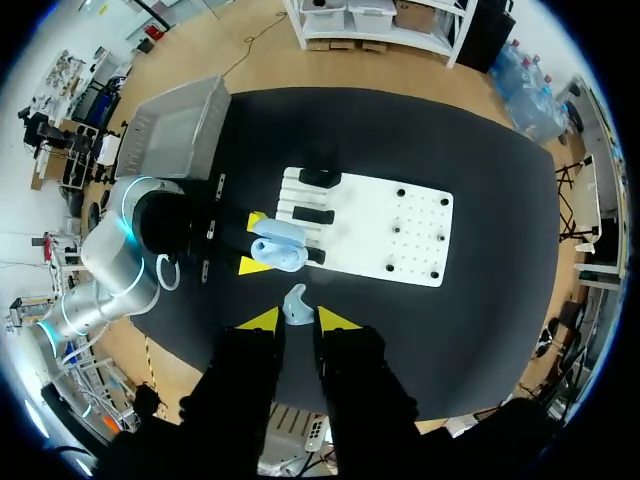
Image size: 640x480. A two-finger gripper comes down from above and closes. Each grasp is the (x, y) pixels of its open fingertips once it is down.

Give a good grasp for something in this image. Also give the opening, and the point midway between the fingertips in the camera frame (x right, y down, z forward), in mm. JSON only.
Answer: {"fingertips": [[318, 194], [324, 167]], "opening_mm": 47, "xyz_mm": [23, -84, 333]}

